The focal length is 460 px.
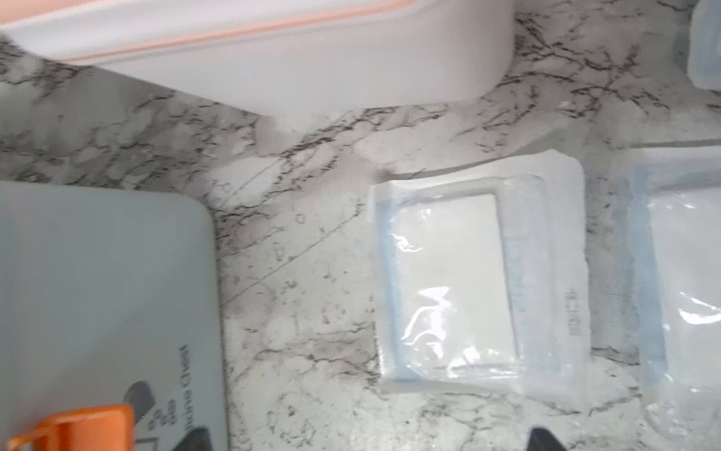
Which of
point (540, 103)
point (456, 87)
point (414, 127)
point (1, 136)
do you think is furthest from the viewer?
point (1, 136)

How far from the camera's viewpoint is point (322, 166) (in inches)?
9.96

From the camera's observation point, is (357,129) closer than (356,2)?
No

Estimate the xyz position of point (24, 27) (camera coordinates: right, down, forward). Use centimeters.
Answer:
(-8.8, -4.8, 12.1)

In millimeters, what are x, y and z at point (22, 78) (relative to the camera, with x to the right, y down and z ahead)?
(-252, -103, 347)

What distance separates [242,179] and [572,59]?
0.185 m

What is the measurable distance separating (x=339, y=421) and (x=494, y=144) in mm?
157

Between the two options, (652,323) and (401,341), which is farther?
(401,341)

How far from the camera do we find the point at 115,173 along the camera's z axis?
31.1cm

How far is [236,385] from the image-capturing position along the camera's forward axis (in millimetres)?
279

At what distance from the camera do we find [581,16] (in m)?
0.203

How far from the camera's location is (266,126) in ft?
0.873

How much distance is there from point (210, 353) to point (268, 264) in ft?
0.185

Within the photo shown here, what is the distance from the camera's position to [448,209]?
0.227 meters

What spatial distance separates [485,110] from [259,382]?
187 mm

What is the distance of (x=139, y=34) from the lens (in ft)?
0.371

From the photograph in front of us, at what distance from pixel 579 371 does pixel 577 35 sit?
0.461 ft

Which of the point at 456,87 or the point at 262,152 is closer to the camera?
the point at 456,87

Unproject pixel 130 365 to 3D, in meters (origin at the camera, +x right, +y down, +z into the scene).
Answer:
(-0.104, 0.058, 0.216)

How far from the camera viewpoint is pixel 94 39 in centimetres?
11.8

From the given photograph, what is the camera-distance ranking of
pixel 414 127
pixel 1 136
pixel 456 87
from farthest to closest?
1. pixel 1 136
2. pixel 414 127
3. pixel 456 87

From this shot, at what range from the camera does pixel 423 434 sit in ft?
0.774

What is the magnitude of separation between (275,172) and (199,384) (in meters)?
0.115
